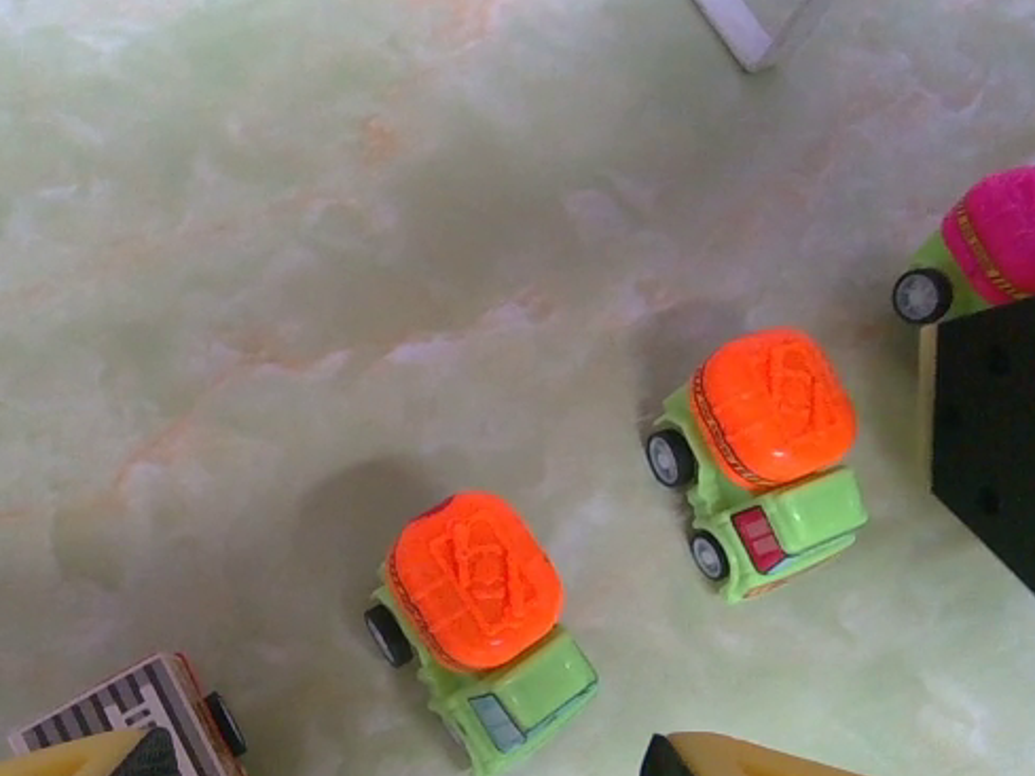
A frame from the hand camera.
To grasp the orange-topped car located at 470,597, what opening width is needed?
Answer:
It measures about 4.5 cm.
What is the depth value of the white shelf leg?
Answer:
Maybe 22.5 cm.
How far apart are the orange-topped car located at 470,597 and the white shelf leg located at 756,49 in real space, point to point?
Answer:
Roughly 18.1 cm in a straight line.
